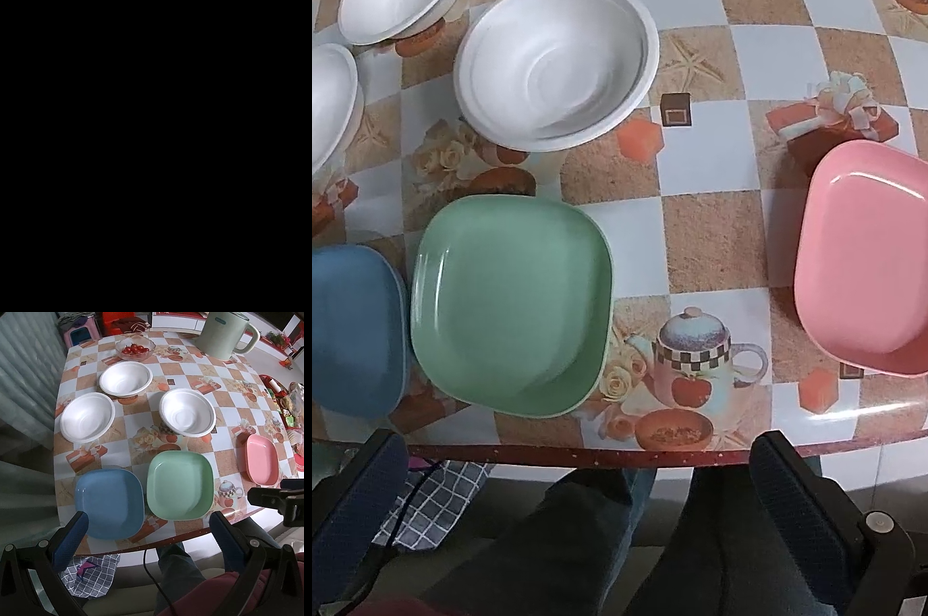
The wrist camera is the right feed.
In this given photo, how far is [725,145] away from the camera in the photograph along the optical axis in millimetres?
265

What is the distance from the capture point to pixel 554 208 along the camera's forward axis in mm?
261

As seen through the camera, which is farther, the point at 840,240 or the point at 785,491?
the point at 840,240

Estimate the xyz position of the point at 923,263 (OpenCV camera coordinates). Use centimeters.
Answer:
(23.6, -3.4, 25.6)

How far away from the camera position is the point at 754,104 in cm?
26.0

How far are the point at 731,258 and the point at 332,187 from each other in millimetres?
358

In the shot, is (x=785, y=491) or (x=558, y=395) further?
(x=558, y=395)

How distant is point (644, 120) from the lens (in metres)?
0.265

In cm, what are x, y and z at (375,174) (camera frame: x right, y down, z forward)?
(-21.4, -12.1, 30.8)

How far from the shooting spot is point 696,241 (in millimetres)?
273

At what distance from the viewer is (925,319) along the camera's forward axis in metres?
0.253

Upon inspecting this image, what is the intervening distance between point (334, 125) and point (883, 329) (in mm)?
505

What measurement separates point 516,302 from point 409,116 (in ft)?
0.654

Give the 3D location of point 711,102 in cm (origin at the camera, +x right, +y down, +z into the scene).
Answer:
(6.7, -14.4, 26.2)

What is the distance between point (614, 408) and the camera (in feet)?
0.950

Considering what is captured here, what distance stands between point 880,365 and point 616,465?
0.679 feet

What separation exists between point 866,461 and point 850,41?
0.939 meters

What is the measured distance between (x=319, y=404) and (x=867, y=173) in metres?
0.503

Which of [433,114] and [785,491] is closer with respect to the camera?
[785,491]

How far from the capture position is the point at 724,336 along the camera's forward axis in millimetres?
277

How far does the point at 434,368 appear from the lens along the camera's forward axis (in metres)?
0.281
